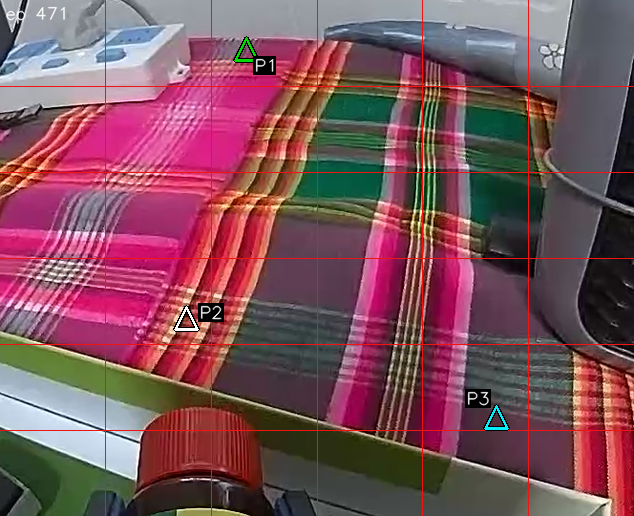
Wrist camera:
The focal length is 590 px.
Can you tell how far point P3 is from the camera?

16.6 cm

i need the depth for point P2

19.7 cm

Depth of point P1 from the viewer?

39.4 cm

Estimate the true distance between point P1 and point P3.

31.4 cm

